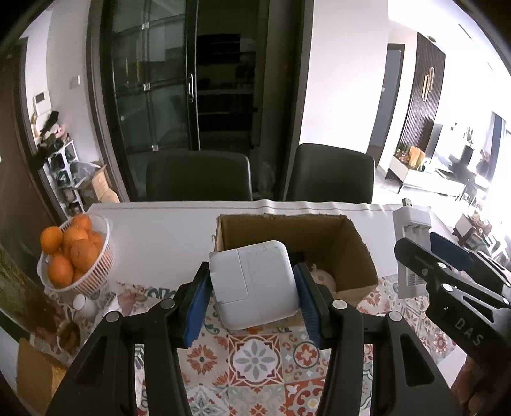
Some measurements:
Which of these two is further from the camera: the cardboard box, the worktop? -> the worktop
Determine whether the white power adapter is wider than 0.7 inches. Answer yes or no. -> yes
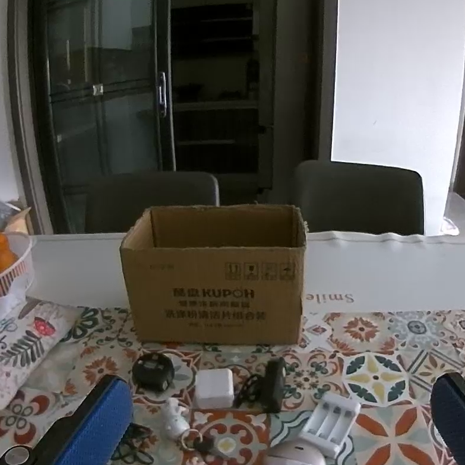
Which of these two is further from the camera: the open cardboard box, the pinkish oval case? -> the open cardboard box
